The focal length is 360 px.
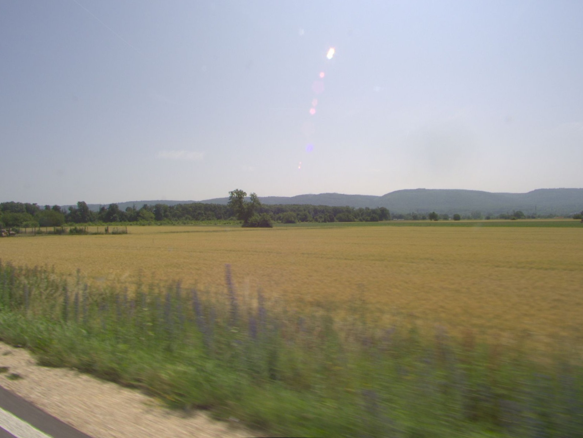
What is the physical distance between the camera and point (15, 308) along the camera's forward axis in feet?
23.4

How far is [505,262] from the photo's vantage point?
1728cm

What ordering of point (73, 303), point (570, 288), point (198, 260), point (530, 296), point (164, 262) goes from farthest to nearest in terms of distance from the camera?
1. point (198, 260)
2. point (164, 262)
3. point (570, 288)
4. point (530, 296)
5. point (73, 303)

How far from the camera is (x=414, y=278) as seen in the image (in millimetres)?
12964

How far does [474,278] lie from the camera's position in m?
13.6

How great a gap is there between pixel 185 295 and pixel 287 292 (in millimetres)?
2881

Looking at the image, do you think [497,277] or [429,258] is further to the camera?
[429,258]

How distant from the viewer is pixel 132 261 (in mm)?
18279

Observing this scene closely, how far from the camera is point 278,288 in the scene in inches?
432

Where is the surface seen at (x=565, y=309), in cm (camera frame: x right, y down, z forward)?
(642, 204, 856)

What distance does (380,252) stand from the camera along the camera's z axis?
22734 millimetres

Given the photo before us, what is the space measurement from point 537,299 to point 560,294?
1164mm

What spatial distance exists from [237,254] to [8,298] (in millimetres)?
15593

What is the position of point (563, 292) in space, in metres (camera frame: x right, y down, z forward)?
(7.92, 2.06, 10.65)

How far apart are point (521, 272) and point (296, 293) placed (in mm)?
9996

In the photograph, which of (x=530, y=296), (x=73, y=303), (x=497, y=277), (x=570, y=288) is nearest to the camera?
(x=73, y=303)

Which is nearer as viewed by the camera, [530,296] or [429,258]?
[530,296]

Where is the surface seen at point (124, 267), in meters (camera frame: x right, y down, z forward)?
(-7.58, 2.12, 15.97)

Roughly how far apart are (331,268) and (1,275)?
11.8 meters

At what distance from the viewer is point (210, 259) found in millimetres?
19970

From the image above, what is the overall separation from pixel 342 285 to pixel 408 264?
607 centimetres

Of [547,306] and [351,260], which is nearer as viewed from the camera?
[547,306]

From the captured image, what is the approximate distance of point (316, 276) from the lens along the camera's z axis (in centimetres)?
1343
